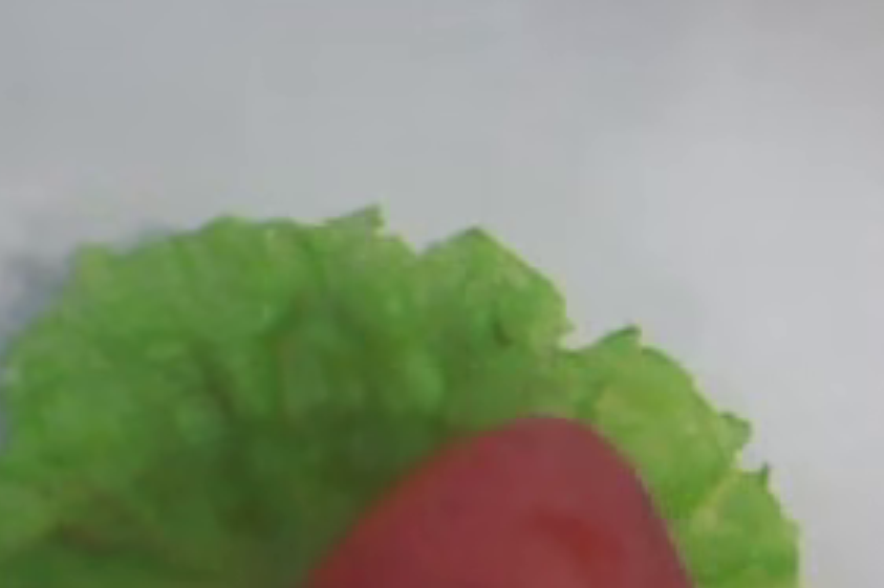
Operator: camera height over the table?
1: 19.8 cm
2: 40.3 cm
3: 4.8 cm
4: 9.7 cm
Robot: 1
